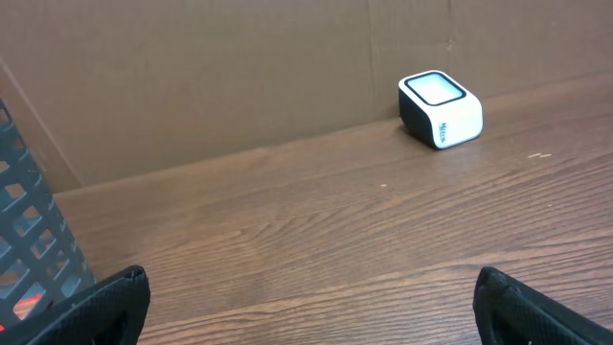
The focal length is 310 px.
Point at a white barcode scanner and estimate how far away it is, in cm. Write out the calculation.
Location: (442, 111)
Edge pixels: (403, 120), (474, 96)
Size in pixels = √((474 − 403)² + (120 − 96)²) = 75 px
Real size ≈ 11.3 cm
Depth = focal length × real size ÷ size in pixels = 310 × 11.3 ÷ 75 = 46.7 cm
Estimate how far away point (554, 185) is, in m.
0.361
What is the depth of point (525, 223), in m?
0.320
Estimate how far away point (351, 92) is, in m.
0.592
